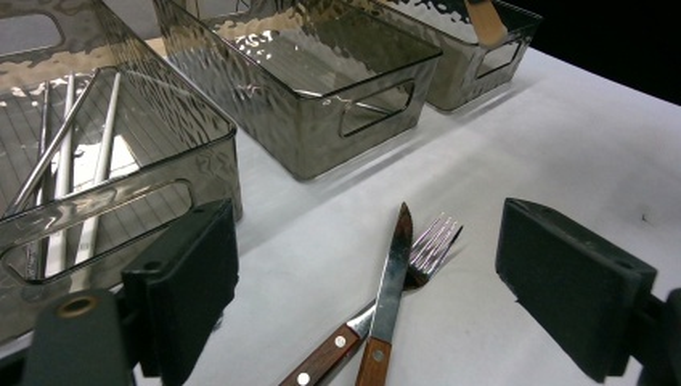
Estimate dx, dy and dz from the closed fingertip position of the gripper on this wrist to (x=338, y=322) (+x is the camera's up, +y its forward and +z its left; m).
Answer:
(-0.068, 0.091, 0.011)

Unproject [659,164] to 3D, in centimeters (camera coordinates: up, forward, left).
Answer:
(2.9, 35.3, -32.5)

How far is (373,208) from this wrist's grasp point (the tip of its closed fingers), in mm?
156

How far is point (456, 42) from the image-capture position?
326 mm

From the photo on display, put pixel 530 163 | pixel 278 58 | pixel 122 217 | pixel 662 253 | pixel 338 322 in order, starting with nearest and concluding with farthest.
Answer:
pixel 338 322, pixel 122 217, pixel 662 253, pixel 530 163, pixel 278 58

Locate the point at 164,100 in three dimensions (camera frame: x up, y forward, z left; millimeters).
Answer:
(74, 276, 140)

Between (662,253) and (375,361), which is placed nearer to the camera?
(375,361)

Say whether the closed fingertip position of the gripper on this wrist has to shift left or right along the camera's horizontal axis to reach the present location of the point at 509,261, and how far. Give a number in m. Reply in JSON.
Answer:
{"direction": "right", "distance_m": 0.034}

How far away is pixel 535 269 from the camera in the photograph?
0.081 m

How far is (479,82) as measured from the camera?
1.254 feet

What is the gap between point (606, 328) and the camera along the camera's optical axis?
64mm

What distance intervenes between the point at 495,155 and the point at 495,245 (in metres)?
0.113

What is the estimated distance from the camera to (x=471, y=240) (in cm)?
25.7

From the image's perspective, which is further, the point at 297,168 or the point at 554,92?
the point at 554,92

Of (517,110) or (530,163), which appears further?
(517,110)

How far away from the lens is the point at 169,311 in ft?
0.207

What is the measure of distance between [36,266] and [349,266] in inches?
7.21

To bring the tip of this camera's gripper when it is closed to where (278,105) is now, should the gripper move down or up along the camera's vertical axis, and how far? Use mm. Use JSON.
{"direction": "up", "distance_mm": 70}

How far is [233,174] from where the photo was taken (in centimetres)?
21.3

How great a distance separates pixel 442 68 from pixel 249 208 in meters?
0.238

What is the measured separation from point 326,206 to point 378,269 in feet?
0.208

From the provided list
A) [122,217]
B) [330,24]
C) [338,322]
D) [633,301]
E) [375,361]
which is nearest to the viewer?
[633,301]

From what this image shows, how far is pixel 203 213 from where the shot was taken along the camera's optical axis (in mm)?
86

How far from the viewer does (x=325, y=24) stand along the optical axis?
1.295ft

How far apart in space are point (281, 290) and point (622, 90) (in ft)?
1.723

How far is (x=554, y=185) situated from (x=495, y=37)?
0.166 meters

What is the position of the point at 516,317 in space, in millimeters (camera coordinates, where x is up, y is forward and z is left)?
(-78, 218, -111)
